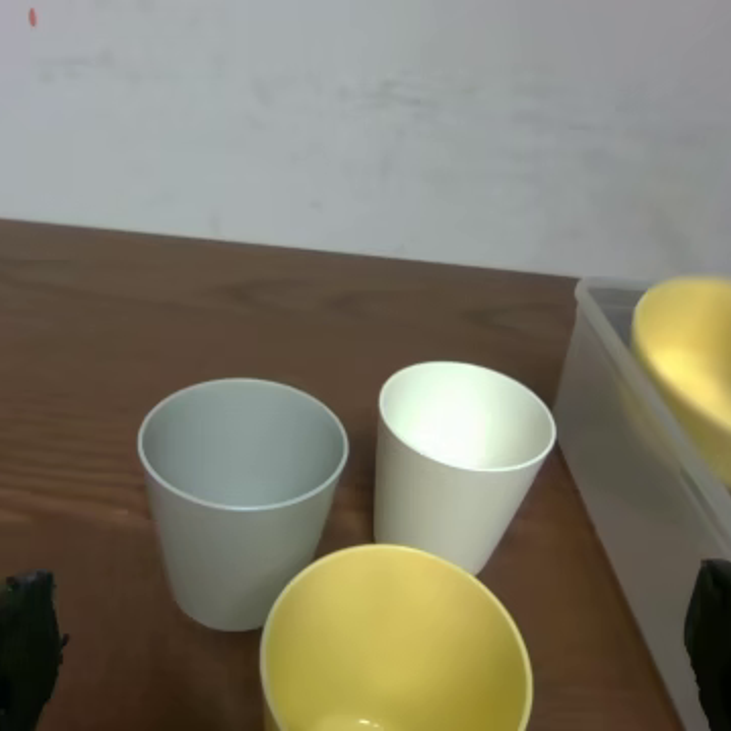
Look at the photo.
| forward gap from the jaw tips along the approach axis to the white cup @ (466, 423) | 21 centimeters |
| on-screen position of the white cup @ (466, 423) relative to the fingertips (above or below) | above |
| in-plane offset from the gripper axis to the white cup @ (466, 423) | right by 5 centimeters / down by 9 centimeters |
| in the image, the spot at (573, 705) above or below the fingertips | below |
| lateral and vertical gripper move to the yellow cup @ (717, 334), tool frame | right by 20 centimeters / down by 7 centimeters |
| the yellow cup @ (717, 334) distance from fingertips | 35 centimeters |
